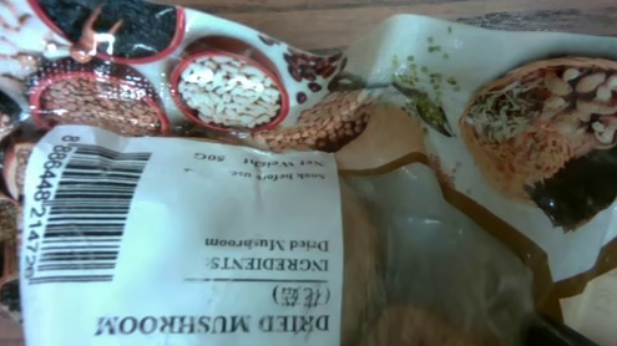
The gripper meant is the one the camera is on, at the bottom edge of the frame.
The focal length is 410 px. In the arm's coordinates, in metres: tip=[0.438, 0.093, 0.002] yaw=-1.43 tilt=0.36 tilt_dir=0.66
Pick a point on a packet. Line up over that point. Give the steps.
Packet: at (499, 141)
Going straight down, the gripper lands at: (360, 314)
Offset right in the picture: about 0.032 m
Offset up in the picture: about 0.045 m
Picture right, in the arm's axes = (cos(yaw), sin(yaw)) = (cos(-1.43), sin(-1.43)) = (0.140, -0.990)
Picture up, in the arm's axes = (-sin(yaw), cos(yaw)) = (0.990, 0.140)
Move = offset right * picture right + offset up * picture up = 0.032 * (0.140, -0.990) + 0.045 * (0.990, 0.140) = (0.049, -0.025) m
New position = tip + move = (0.438, 0.093) + (0.049, -0.025) = (0.487, 0.068) m
Distance to move = sqrt(0.049^2 + (-0.025)^2) = 0.055 m
Lined up before the move (within 0.02 m)? 0.055 >= 0.02, so no
